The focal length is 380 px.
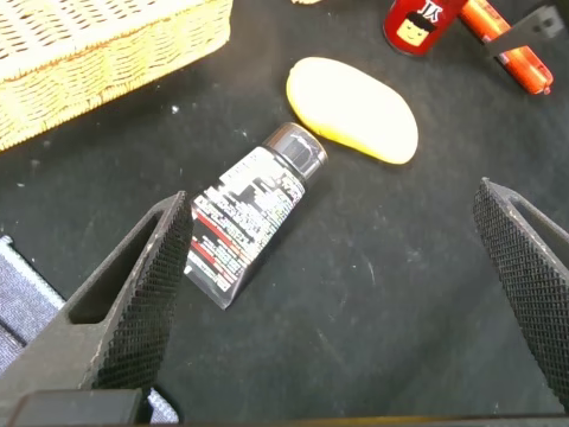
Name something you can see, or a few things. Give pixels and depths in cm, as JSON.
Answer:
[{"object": "tube", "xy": [250, 220], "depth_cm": 26.3}]

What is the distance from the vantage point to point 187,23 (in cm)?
27.9

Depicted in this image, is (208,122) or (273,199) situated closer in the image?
(273,199)

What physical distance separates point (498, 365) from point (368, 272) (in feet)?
0.437

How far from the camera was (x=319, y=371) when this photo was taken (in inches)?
10.44

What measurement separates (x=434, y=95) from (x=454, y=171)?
8.5 centimetres

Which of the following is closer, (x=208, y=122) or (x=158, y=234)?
(x=158, y=234)

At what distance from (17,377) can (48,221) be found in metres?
0.216

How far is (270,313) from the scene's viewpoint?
10.63 inches

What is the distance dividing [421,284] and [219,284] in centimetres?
16.3

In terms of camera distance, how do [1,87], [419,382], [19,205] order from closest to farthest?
[1,87] → [19,205] → [419,382]

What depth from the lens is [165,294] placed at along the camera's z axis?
0.099m

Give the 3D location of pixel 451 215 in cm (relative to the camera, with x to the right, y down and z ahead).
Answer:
(15.0, 0.2, 33.8)

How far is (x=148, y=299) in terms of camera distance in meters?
0.089

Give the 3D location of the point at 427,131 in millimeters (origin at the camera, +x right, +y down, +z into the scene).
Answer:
(138, -80, 363)

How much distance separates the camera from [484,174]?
0.364 meters

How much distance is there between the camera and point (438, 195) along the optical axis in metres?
0.341

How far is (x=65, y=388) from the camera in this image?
6.4cm
